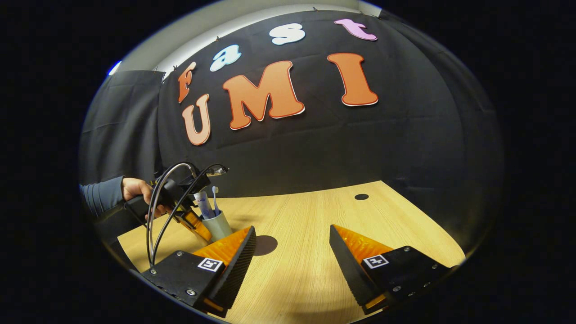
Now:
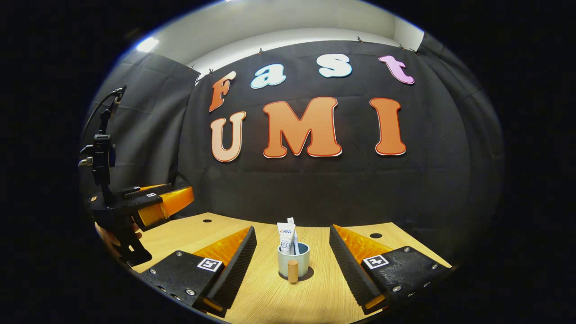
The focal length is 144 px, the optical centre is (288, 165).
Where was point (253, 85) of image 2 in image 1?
[212, 69]
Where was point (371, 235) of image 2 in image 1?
[356, 196]
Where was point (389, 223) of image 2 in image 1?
[378, 182]
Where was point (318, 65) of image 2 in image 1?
[271, 37]
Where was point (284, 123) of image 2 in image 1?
[243, 94]
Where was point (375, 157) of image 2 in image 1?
[344, 109]
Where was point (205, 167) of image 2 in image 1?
[186, 155]
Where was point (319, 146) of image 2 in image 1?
[281, 107]
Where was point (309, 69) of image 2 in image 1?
[263, 41]
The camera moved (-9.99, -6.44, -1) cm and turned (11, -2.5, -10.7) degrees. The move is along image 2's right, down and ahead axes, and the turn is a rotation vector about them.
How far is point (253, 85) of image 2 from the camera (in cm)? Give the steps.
Same point in image 1: (212, 69)
Lens distortion: too large to triangulate
Depth by eye ≈ 75.6 cm
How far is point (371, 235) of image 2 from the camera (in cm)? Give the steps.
Same point in image 1: (356, 196)
Lens distortion: too large to triangulate
Depth by eye ≈ 46.1 cm
